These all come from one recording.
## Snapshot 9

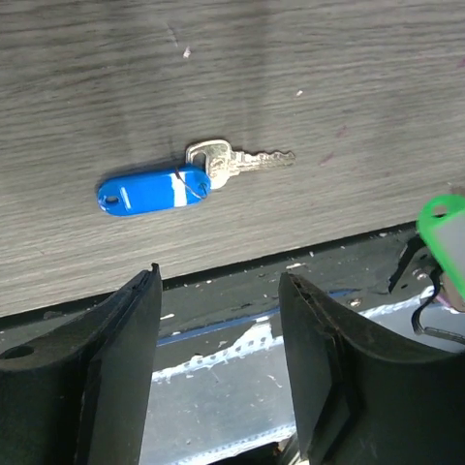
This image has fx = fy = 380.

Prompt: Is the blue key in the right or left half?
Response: Left.

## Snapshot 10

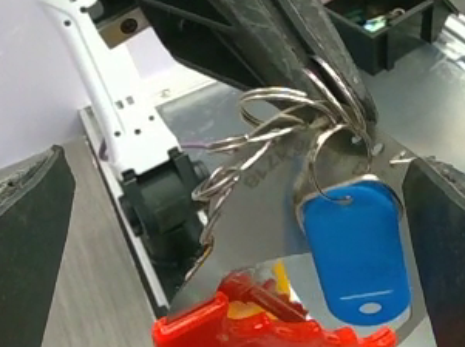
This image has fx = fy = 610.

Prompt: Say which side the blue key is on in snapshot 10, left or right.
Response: Right.

